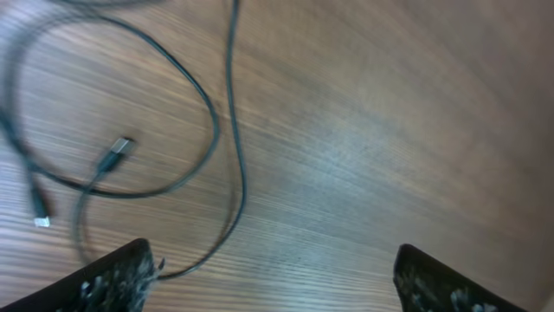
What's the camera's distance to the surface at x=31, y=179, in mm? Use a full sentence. The surface at x=31, y=179 lies at roughly 194 millimetres from the camera.
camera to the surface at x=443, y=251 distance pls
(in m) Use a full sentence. In this image, the depth of the surface at x=443, y=251 is roughly 0.420 metres.
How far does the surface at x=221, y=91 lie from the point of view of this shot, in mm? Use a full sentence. From the lens, the surface at x=221, y=91 is about 222 millimetres away.
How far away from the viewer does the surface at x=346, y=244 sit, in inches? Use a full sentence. The distance between the lens and the surface at x=346, y=244 is 13.2 inches.
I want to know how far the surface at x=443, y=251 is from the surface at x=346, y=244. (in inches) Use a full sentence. Measured point to point, the surface at x=443, y=251 and the surface at x=346, y=244 are 7.6 inches apart.
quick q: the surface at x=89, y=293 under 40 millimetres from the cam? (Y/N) N
